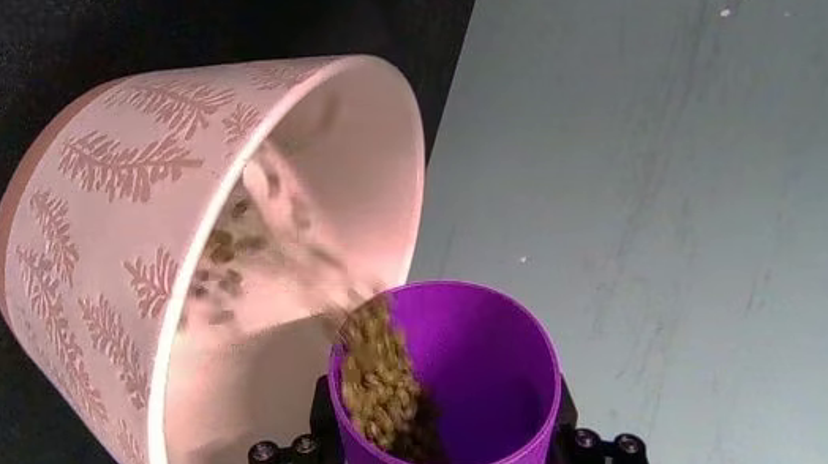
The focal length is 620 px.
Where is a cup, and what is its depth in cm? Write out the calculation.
Location: (119, 194)
Edge pixels: (82, 419), (318, 59)
Size in the image = √((318 - 82)² + (419 - 59)²) = 430 px
Real size ≈ 9.9 cm
Depth = focal length × real size / size in the image = 620 × 9.9 / 430 = 14.3 cm
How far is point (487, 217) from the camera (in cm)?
73.4
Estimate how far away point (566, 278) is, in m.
0.696
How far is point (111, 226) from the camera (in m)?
0.130
